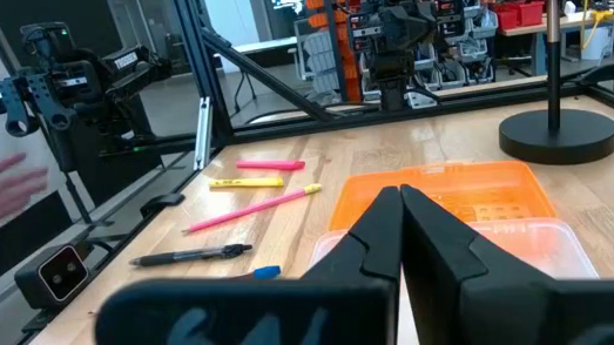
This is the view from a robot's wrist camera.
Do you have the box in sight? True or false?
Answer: true
